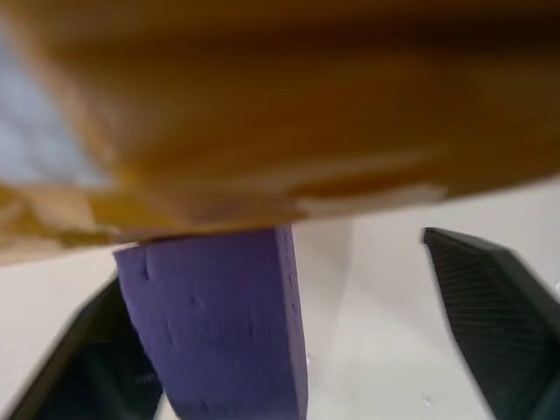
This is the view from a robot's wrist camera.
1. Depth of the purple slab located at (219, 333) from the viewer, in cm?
About 5.5 cm
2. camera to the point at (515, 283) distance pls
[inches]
About 2.5 in
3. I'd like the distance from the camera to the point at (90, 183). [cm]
About 6.2 cm
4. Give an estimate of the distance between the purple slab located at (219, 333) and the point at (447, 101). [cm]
About 5.8 cm
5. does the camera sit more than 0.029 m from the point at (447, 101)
Yes
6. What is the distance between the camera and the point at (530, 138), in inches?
About 3.5 in
